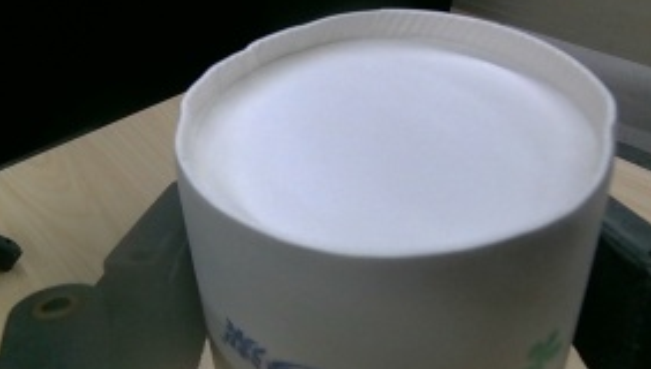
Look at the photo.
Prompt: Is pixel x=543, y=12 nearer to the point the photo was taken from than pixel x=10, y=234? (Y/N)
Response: N.

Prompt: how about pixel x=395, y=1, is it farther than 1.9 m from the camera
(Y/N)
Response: N.

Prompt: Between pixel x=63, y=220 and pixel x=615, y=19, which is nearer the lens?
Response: Pixel x=63, y=220.

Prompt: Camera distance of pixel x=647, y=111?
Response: 1.49 m.

